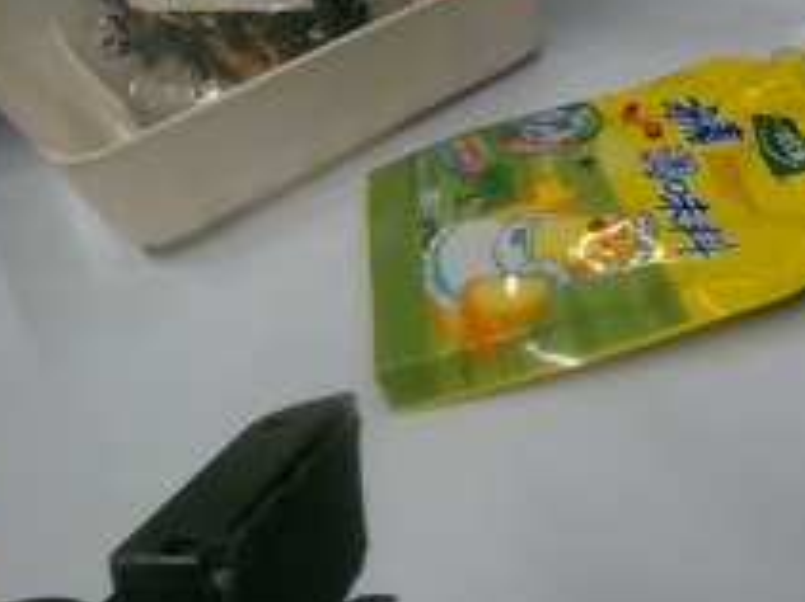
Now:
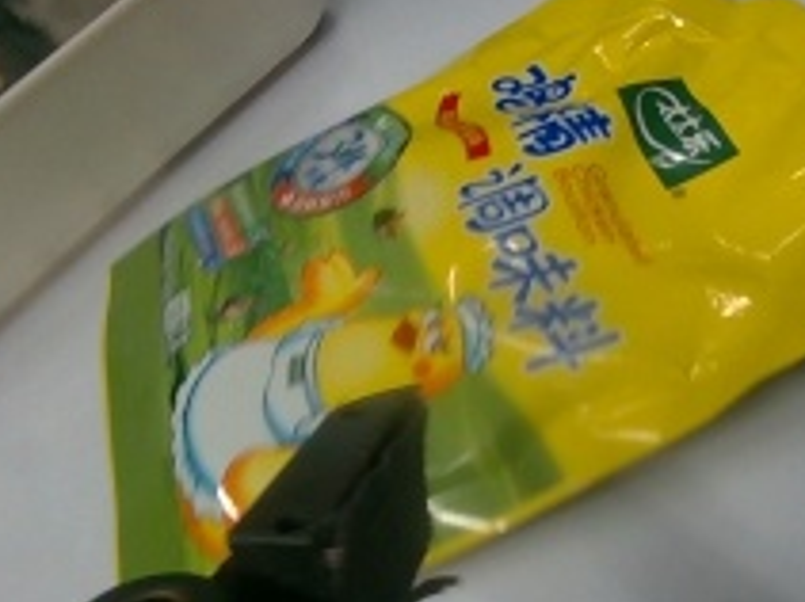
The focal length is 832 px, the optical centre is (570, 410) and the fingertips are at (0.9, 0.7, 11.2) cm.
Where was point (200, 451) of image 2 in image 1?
[444, 274]
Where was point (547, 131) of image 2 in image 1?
[702, 130]
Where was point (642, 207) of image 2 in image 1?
[758, 184]
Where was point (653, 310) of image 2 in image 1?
[759, 237]
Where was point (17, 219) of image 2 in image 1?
[309, 128]
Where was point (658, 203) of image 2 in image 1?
[768, 184]
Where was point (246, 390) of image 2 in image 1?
[480, 244]
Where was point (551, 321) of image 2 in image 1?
[694, 232]
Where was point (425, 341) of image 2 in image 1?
[610, 230]
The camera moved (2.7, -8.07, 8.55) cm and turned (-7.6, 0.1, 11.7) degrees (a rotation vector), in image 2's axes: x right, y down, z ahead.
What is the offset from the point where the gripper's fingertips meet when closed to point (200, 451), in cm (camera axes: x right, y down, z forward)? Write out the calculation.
In image 1: (444, 274)
Lens distortion: small
Corrected for the turn = (444, 274) rotated by (7.6, -0.1, -11.7) degrees = (402, 188)
Shift in y = 188 - 451 = -263 px
Pixels from centre = 188 - 410 = -222 px
Depth = (focal length × move down - pixels from centre × move ahead) / shift = (832 × (-8.07) - (-222) × 8.55) / (-263) = (-6714.24 - (-1898.1)) / (-263) = -4816.14 / (-263) = 18.3 cm
Right of the camera = (x - centre x) × depth / focal length = (200 - 570) × 18.3 / 832 = -8.1 cm
Down from the camera = (y - centre y) × depth / focal length = (451 - 410) × 18.3 / 832 = 0.9 cm
From the fingertips = (right, down, depth) - fingertips = (-8.1, 0.9, 18.3) - (0.9, 0.7, 11.2) = (-9.0, 0.2, 7.1) cm
If I closed now, would that point be between the fingertips? no
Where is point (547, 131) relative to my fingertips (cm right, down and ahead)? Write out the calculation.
In image 1: (702, 130)
Lens distortion: small
Corrected for the turn = (702, 130) rotated by (7.6, -0.1, -11.7) degrees = (634, -21)
Shift in y = -21 - 131 = -152 px
Pixels from centre = -21 - 410 = -431 px
Depth = (focal length × move down - pixels from centre × move ahead) / shift = (832 × (-8.07) - (-431) × 8.55) / (-152) = (-6714.24 - (-3685.05)) / (-152) = -3029.19 / (-152) = 19.9 cm
Right of the camera = (x - centre x) × depth / focal length = (547 - 570) × 19.9 / 832 = -0.6 cm
Down from the camera = (y - centre y) × depth / focal length = (131 - 410) × 19.9 / 832 = -6.7 cm
From the fingertips = (right, down, depth) - fingertips = (-0.6, -6.7, 19.9) - (0.9, 0.7, 11.2) = (-1.5, -7.4, 8.7) cm
If I closed now, would that point be between the fingertips? no
